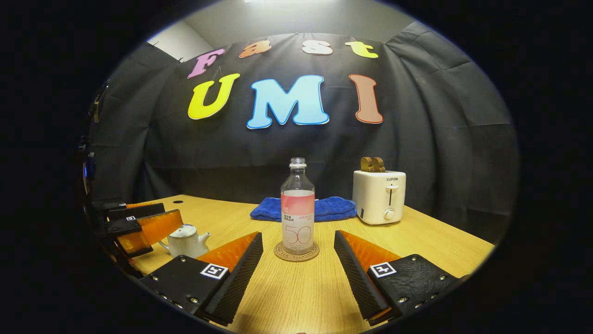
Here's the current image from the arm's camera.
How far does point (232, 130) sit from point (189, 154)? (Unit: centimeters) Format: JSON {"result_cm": 29.0}
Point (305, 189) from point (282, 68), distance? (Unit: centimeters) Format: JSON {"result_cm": 68.5}
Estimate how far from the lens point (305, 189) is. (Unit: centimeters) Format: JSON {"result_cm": 22.1}
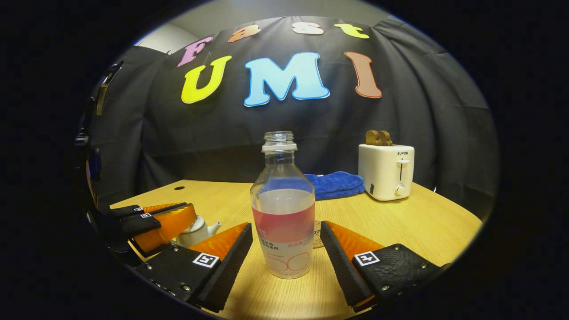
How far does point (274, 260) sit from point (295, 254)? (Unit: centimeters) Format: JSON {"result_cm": 2.4}
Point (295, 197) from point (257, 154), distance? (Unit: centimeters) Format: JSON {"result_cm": 46.5}
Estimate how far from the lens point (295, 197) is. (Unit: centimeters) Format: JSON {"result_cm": 9.9}
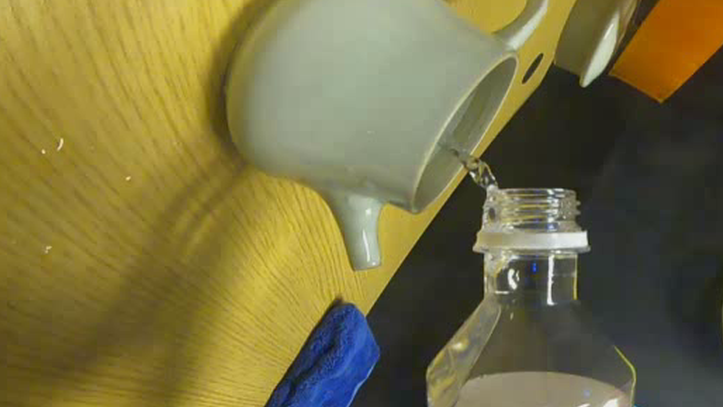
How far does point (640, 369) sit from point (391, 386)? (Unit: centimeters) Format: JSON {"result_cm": 31.9}
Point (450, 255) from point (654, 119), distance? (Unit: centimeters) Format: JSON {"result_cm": 41.2}
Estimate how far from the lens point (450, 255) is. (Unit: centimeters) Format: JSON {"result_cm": 56.9}
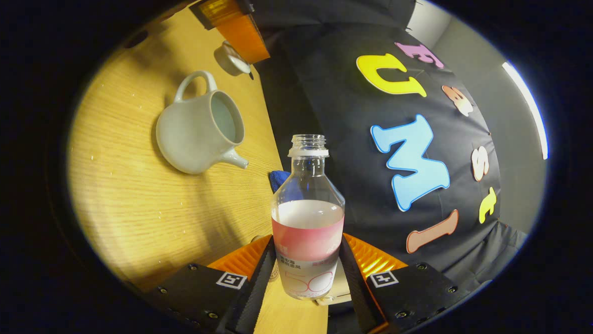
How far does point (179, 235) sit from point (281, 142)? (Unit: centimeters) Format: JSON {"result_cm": 49.4}
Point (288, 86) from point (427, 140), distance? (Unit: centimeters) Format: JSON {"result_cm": 61.0}
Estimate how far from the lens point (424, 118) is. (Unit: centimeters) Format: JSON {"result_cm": 46.7}
